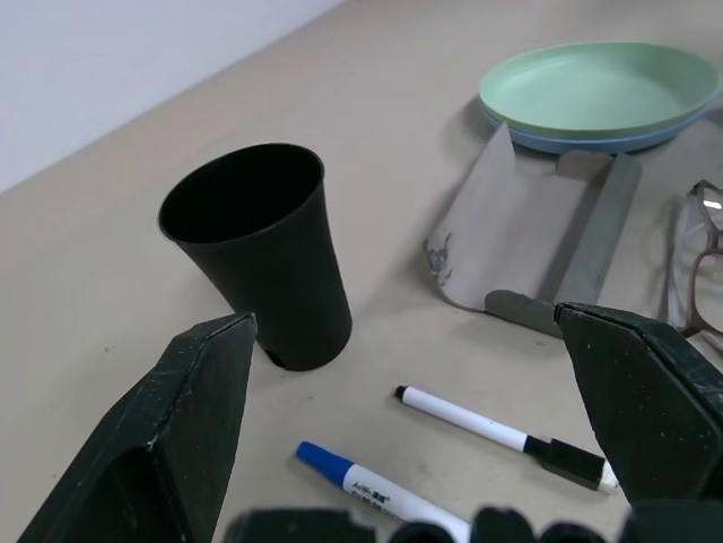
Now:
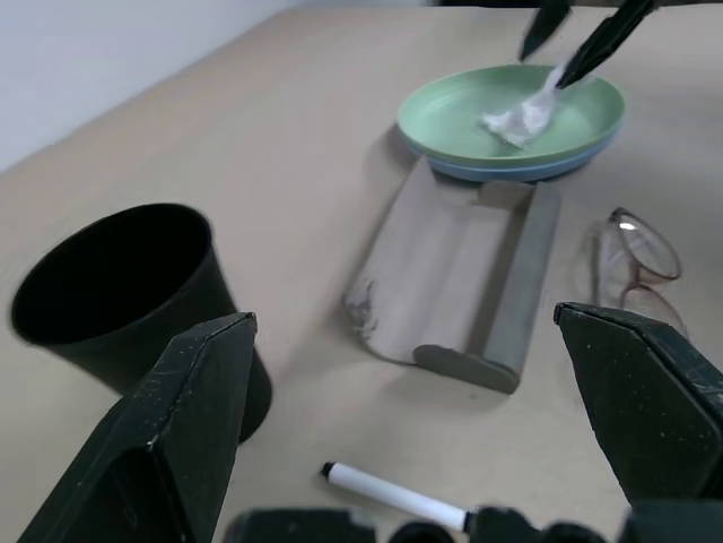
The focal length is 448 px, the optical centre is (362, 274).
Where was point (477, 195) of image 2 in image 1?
[554, 166]
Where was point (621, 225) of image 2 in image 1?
[705, 202]
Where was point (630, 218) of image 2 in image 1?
[713, 192]
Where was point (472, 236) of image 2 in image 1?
[547, 203]
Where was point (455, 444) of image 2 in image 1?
[519, 381]
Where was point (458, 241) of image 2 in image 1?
[532, 207]
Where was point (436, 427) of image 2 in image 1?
[502, 365]
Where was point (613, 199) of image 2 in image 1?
[697, 173]
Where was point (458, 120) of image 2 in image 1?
[539, 94]
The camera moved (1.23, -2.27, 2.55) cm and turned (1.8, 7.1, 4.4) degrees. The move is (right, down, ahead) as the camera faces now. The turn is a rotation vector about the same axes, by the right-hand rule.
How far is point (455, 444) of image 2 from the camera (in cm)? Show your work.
Same point in image 1: (519, 381)
Lens distortion: small
With the camera's turn undone = (519, 381) rotated by (-1.8, -7.1, -4.4) degrees = (468, 382)
Parallax in y = 382 − 444 = -62 px
Pixels from centre = 382 − 274 = 108 px
Depth = (focal length × move down − pixels from centre × move ahead) / parallax = (448 × (-2.27) − 108 × 2.55) / (-62) = (-1016.96 − 275.4) / (-62) = -1292.36 / (-62) = 20.8 cm
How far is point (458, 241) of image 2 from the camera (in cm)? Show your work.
Same point in image 1: (532, 207)
Lens distortion: small
With the camera's turn undone = (532, 207) rotated by (-1.8, -7.1, -4.4) degrees = (466, 213)
Parallax in y = 213 − 241 = -28 px
Pixels from centre = 213 − 274 = -61 px
Depth = (focal length × move down − pixels from centre × move ahead) / parallax = (448 × (-2.27) − (-61) × 2.55) / (-28) = (-1016.96 − (-155.55)) / (-28) = -861.41 / (-28) = 30.8 cm
